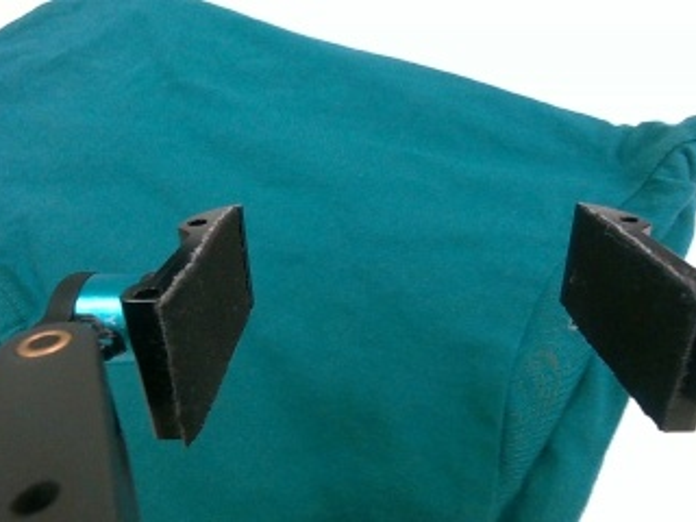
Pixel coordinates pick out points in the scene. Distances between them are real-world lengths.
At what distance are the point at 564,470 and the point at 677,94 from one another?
175mm

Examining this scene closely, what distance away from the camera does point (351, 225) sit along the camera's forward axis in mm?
173

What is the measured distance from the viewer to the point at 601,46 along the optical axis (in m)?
0.227

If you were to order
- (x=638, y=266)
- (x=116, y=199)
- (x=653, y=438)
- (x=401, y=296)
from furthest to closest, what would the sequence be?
(x=116, y=199) > (x=401, y=296) > (x=653, y=438) > (x=638, y=266)

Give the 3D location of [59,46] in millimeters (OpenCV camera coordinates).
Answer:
(-158, -117, 264)

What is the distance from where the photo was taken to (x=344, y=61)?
231mm

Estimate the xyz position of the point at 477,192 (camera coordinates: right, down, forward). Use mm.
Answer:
(48, -25, 174)

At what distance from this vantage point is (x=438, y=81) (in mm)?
210

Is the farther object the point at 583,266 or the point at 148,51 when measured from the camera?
the point at 148,51

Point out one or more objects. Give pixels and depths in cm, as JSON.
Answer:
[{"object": "fabric", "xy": [403, 316], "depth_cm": 15.1}]

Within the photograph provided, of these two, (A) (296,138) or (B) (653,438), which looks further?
(A) (296,138)

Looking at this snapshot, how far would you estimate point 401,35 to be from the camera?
0.824ft

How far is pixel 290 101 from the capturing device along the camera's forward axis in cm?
21.9

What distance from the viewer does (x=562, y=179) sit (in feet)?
0.560

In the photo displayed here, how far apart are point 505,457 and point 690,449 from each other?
0.159 feet

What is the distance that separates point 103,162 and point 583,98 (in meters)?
0.215

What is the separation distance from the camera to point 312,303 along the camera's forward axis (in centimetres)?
15.9

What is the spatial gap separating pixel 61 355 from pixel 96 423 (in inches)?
0.65
